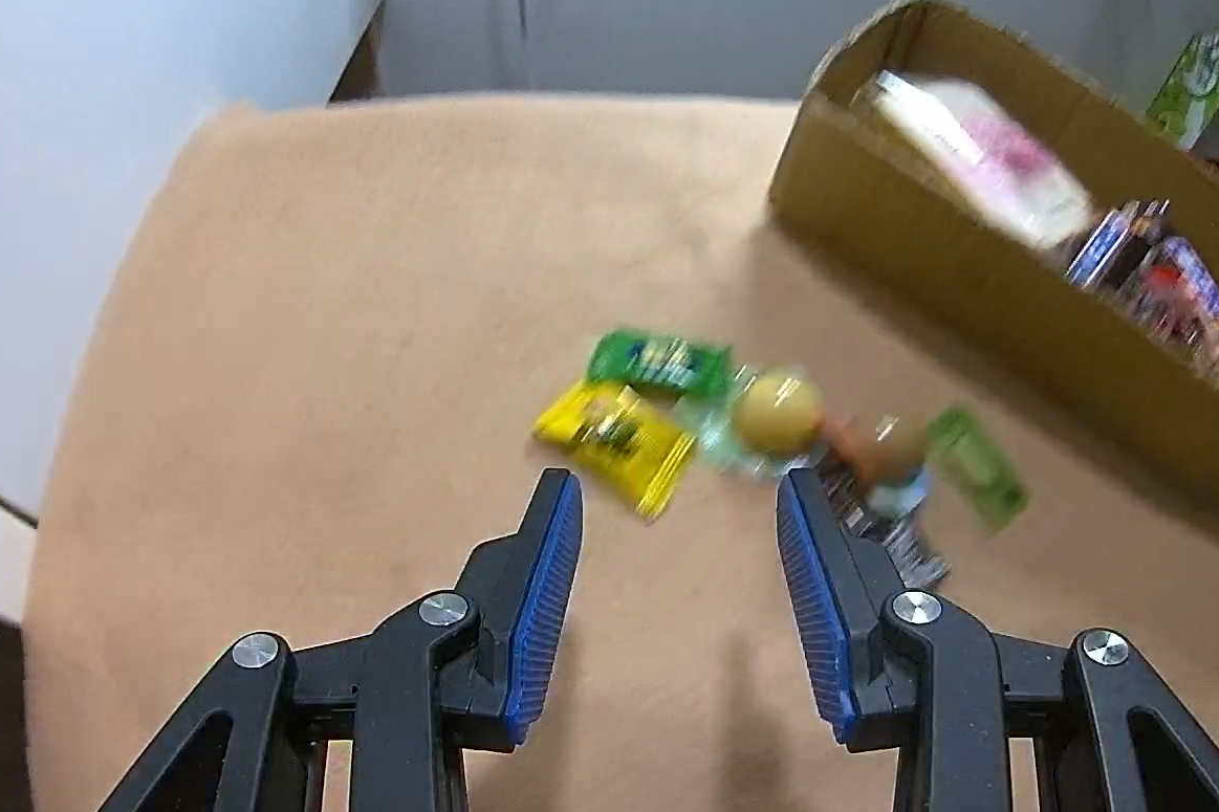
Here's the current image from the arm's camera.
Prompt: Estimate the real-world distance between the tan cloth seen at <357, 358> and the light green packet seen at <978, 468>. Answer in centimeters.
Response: Approximately 21.7 centimeters

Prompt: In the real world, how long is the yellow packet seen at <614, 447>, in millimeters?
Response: Approximately 46 millimeters

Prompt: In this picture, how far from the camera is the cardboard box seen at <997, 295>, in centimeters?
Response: Approximately 21.1 centimeters

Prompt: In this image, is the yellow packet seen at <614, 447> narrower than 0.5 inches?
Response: No

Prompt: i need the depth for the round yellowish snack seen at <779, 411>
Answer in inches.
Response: Approximately 7.6 inches

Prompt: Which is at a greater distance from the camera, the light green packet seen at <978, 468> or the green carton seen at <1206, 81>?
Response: The green carton

